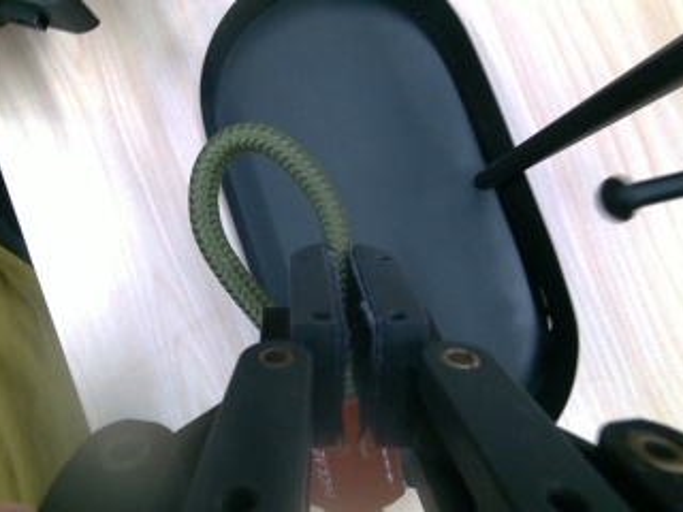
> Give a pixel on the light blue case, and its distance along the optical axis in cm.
Not in frame.
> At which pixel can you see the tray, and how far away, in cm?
column 380, row 137, 27.9 centimetres
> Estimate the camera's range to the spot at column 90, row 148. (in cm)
27.2 centimetres.
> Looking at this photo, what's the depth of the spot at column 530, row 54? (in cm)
28.7 centimetres.
